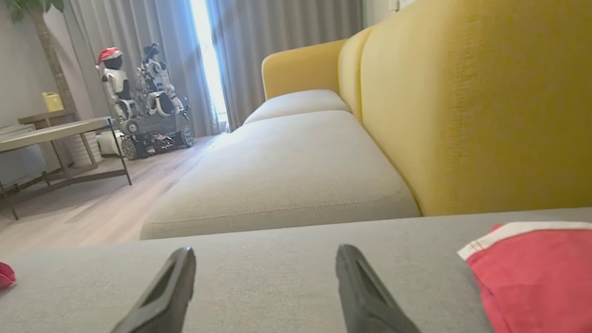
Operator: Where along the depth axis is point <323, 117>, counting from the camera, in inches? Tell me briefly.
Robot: The estimated depth of point <323, 117> from the camera is 57.0in.
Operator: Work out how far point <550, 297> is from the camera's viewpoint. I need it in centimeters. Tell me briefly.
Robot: Point <550, 297> sits 21.6cm from the camera.
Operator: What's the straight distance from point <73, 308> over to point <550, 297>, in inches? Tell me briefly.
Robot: Measured in 3D, the distance from point <73, 308> to point <550, 297> is 15.9in.
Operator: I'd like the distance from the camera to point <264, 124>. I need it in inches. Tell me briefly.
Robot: The range from the camera to point <264, 124> is 57.7in.
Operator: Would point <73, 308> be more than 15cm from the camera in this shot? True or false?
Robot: True
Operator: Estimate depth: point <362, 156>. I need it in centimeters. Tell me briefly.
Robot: The depth of point <362, 156> is 85.5cm.
